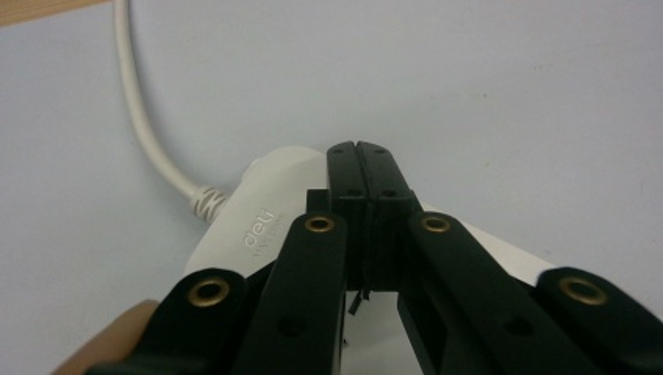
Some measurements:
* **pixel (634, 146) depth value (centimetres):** 15
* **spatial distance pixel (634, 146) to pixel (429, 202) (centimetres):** 10
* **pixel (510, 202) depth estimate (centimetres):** 14
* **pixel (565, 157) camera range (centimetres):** 15
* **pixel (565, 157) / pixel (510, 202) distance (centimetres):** 4
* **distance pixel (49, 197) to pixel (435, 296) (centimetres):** 17
